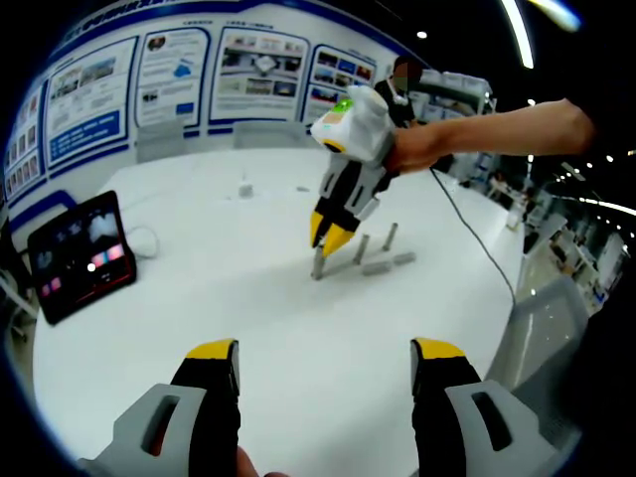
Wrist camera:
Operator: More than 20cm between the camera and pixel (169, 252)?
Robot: yes
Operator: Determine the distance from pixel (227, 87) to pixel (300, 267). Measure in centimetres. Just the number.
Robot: 205.8
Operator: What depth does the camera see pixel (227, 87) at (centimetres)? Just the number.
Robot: 144.0
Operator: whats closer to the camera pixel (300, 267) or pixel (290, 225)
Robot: pixel (300, 267)
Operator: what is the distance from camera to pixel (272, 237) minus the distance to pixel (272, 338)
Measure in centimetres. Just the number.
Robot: 15.9
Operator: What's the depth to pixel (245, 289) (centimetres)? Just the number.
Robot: 26.8
